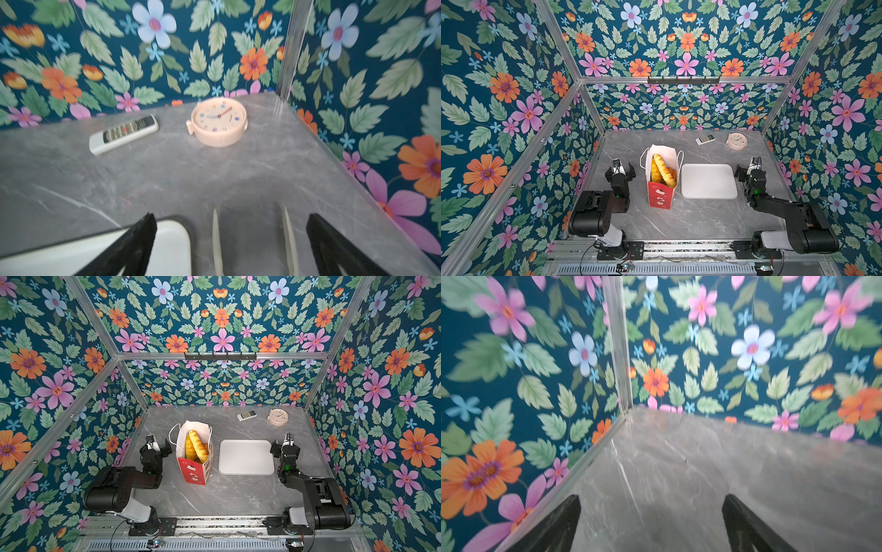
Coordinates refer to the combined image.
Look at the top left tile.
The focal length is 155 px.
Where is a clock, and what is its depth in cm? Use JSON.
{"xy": [218, 122], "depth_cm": 33.6}
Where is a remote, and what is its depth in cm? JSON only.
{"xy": [124, 133], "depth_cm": 33.6}
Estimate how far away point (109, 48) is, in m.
0.358
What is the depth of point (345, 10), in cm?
29.8
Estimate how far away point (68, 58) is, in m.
0.351
